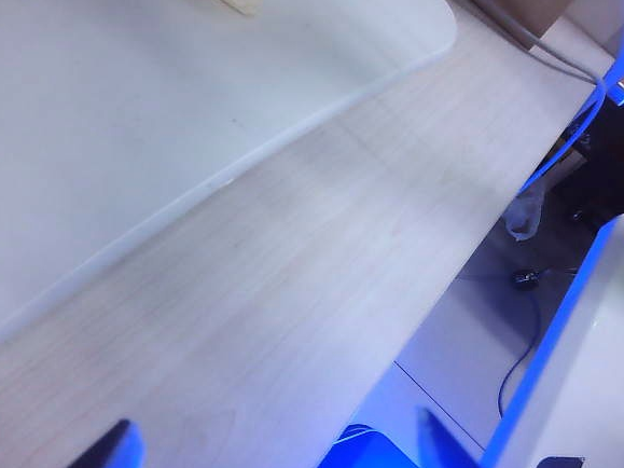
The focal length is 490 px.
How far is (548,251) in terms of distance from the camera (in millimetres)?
1455

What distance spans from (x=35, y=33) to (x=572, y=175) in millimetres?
1560

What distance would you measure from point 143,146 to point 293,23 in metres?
0.155

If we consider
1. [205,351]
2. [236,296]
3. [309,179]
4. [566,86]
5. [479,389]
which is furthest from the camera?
[479,389]

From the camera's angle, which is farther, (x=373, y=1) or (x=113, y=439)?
(x=373, y=1)

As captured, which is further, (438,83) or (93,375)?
(438,83)

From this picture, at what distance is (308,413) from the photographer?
292 millimetres

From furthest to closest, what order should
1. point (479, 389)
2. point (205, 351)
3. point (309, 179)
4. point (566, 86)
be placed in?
point (479, 389), point (566, 86), point (309, 179), point (205, 351)

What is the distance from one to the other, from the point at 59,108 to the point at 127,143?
0.127 ft

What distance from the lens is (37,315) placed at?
22.2cm

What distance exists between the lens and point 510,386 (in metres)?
1.199

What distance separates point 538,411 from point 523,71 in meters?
0.363

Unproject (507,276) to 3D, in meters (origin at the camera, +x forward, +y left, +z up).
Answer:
(1.356, -0.544, -0.119)

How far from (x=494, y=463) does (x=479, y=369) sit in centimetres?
95.5

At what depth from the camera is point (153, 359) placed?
0.908 ft

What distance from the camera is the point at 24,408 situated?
9.74 inches

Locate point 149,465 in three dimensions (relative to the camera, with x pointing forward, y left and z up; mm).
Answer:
(254, 83, -118)

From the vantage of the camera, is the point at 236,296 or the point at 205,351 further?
the point at 236,296

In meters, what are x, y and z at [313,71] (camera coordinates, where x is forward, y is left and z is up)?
(0.338, -0.001, 0.112)

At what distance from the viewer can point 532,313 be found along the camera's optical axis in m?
1.330

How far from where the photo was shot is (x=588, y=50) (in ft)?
1.916

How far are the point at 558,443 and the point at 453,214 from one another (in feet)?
0.592

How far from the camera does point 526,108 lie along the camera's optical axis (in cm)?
49.9
